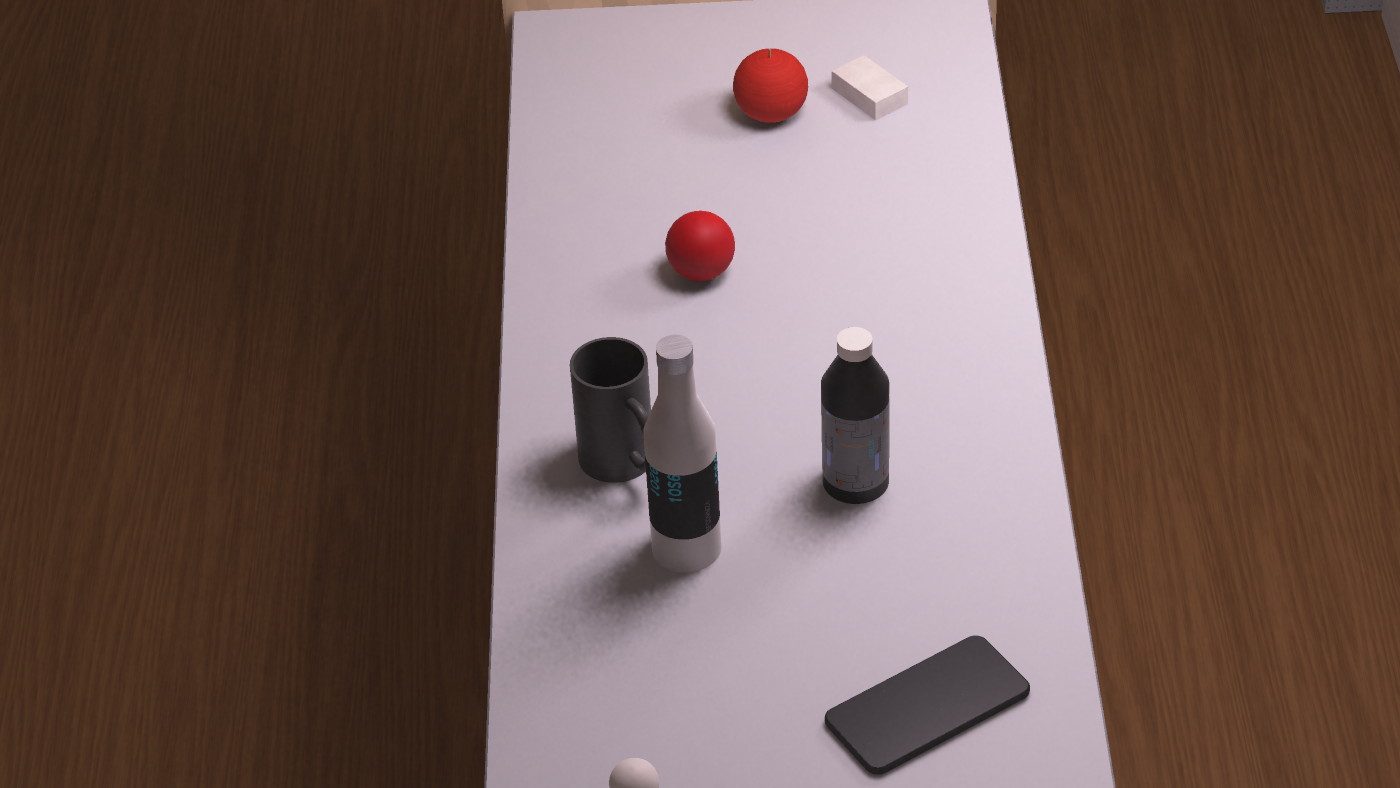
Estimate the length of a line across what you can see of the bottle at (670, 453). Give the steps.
True size ≈ 5.9 cm
Edges: (645, 455), (716, 451)
Size in pixels = √((716 − 645)² + (455 − 451)²) = 71 px
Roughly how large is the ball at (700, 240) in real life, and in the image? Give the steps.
True size ≈ 6.4 cm
Edges: (700, 211), (700, 280)
Size in pixels = 280 − 211 = 69 px
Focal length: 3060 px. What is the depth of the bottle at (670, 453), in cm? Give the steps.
Depth = focal length × true size ÷ size in pixels = 3060 × 5.9 ÷ 71 = 254.3 cm
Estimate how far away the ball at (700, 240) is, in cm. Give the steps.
Depth = focal length × true size ÷ size in pixels = 3060 × 6.4 ÷ 69 = 283.8 cm
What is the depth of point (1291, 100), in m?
4.278
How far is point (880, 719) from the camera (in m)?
2.472
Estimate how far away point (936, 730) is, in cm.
246.1
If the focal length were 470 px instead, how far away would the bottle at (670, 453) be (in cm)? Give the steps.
Depth = focal length × true size ÷ size in pixels = 470 × 5.9 ÷ 71 = 39.1 cm
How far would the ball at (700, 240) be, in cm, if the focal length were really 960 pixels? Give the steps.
Depth = focal length × true size ÷ size in pixels = 960 × 6.4 ÷ 69 = 89.0 cm
